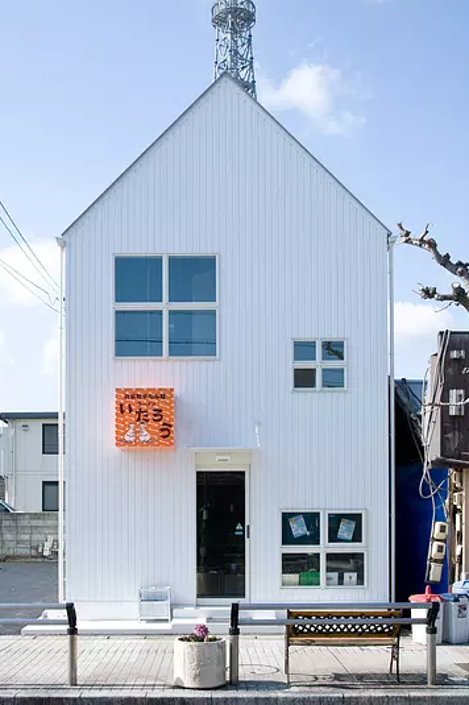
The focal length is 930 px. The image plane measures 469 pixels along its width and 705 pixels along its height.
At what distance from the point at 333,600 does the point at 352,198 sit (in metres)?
6.26

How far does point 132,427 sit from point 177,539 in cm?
185

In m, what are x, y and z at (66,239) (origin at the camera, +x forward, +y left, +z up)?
(14.68, 2.66, 1.79)

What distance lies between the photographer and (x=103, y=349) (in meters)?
14.6

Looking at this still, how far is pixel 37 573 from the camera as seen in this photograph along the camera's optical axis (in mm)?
22588

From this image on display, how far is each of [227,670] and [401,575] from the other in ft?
21.8

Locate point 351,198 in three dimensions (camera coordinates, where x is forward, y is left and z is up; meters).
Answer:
(14.77, -1.85, 2.45)

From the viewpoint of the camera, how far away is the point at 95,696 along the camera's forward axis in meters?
9.60

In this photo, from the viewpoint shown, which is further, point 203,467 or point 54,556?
point 54,556

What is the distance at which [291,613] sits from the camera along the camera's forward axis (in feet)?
36.8

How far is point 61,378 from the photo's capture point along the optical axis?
1455 centimetres

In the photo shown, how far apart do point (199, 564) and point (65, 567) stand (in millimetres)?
2264

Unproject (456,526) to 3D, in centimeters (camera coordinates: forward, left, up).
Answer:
(1500, -358, -280)

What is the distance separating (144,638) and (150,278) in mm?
5454

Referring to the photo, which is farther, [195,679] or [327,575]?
[327,575]

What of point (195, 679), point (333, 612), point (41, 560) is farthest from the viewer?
point (41, 560)

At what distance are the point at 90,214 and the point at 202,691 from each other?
7815 mm

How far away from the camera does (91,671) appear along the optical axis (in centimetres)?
1098

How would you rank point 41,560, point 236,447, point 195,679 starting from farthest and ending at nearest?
point 41,560
point 236,447
point 195,679

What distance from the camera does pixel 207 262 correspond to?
48.4 ft

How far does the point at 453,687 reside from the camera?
10.1 metres

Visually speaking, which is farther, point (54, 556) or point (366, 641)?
point (54, 556)

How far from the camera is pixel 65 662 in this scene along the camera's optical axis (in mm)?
11689
